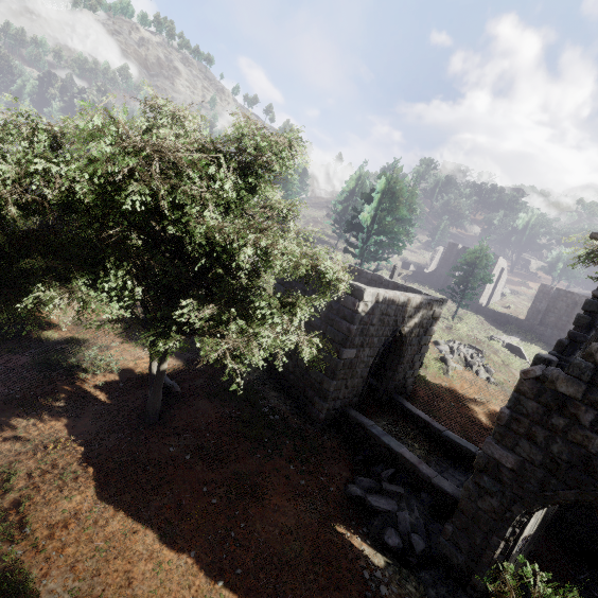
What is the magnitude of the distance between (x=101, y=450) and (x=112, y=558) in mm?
2754

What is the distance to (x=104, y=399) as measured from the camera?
34.2ft

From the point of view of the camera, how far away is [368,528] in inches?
359

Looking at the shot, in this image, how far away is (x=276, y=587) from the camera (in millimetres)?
6738

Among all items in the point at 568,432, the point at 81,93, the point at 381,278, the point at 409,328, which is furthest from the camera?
the point at 81,93

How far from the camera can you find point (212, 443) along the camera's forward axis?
9487mm

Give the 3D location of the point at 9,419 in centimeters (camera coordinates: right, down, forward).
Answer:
(-773, 322, 897)

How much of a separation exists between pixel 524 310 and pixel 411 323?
4209 centimetres

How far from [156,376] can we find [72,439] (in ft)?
8.36

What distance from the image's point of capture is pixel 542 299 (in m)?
36.3

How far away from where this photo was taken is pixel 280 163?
7.36 metres

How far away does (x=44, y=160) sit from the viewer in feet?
20.9

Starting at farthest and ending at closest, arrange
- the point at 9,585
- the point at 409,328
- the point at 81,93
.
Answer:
the point at 81,93
the point at 409,328
the point at 9,585

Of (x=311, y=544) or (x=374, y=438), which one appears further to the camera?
(x=374, y=438)

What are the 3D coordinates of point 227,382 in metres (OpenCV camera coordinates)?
(-2.62, 3.05, 12.37)

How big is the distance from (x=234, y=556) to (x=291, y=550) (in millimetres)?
1240

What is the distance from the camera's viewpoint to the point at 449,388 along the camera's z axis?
60.5 feet

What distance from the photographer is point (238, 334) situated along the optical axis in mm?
6504

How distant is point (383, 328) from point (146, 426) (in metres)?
8.27

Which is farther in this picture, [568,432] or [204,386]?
[204,386]

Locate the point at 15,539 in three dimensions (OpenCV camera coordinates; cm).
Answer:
(-523, 443, 619)

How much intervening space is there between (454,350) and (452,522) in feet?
52.3

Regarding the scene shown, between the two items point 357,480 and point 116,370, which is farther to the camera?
point 116,370
